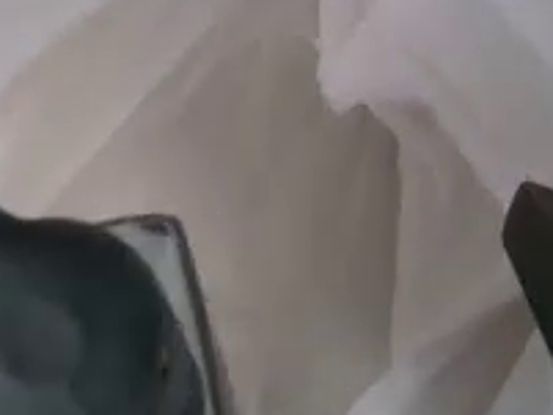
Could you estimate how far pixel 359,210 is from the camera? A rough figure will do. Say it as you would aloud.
twenty-three centimetres
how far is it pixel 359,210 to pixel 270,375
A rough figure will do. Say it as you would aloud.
five centimetres
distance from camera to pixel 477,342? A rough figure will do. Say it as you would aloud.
twenty-two centimetres
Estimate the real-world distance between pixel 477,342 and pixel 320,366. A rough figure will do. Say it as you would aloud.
four centimetres
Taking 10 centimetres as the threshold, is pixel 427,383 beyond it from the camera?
yes
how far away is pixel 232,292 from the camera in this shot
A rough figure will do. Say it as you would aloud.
twenty-three centimetres
